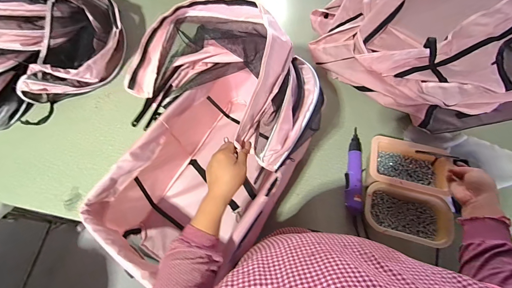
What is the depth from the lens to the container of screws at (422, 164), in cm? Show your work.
Edge pixels: (370, 154), (453, 165)
Real size across the line of sight: about 23.4 cm
Size in the image = sqrt((453 - 370)^2 + (165 - 154)^2) = 84 px
Focal length: about 250 px
Depth = focal length * real size / size in the image = 250 * 23.4 / 84 = 69.6 cm
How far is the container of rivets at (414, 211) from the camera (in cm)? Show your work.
Edge pixels: (364, 201), (454, 227)
Real size across the line of sight: about 24.4 cm
Size in the image = sqrt((454 - 364)^2 + (227 - 201)^2) = 94 px
Depth = focal length * real size / size in the image = 250 * 24.4 / 94 = 64.9 cm
